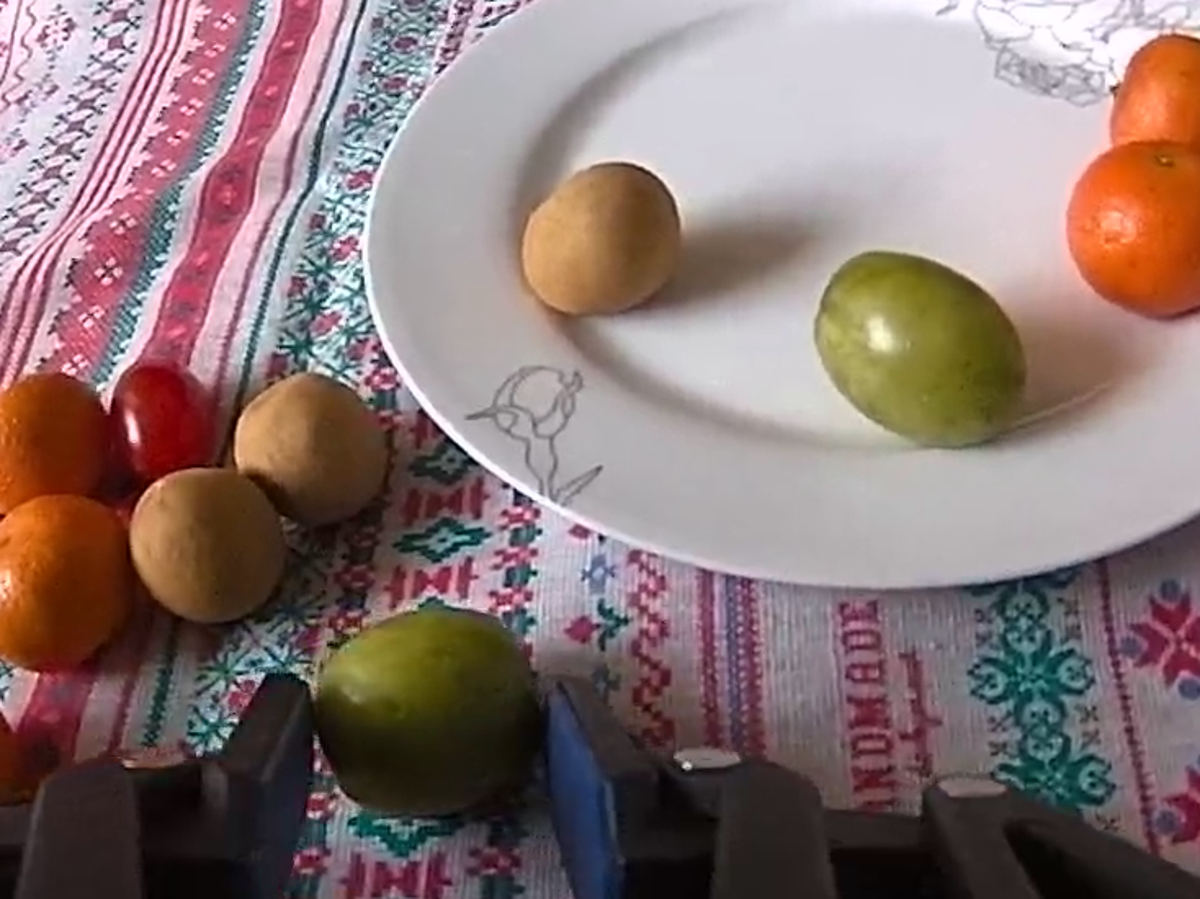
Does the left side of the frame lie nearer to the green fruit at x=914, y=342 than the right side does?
no

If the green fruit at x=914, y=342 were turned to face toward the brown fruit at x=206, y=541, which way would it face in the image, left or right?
left

